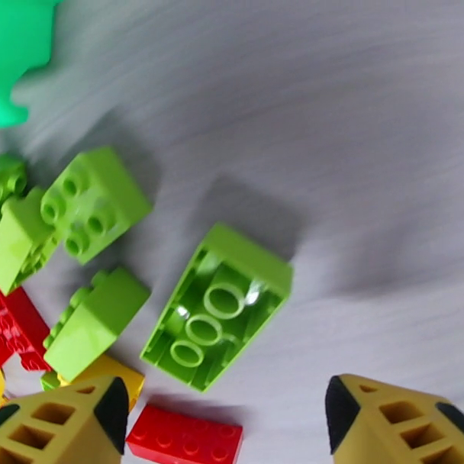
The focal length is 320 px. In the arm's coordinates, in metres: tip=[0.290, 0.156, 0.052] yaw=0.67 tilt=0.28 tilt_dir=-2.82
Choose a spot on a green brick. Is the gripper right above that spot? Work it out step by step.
Green brick: at (219, 304)
Where the gripper would land: (250, 358)
Gap right in the image ≈ -0.011 m
Gap up in the image ≈ 0.020 m
Image right, in the arm's axes = (cos(yaw), sin(yaw)) = (cos(0.67), sin(0.67)) = (0.784, 0.621)
Image up, in the arm's axes = (-sin(yaw), cos(yaw)) = (-0.621, 0.784)
Move = gap right × image right + gap up × image up = -0.011 × (0.784, 0.621) + 0.020 × (-0.621, 0.784) = (-0.021, 0.009) m
Target = tip + move = (0.290, 0.156) + (-0.021, 0.009) = (0.269, 0.165) m
Distance to move = √((-0.021)² + 0.009²) = 0.023 m
Lined up (within 0.02 m)? 0.023 ≥ 0.02, so no
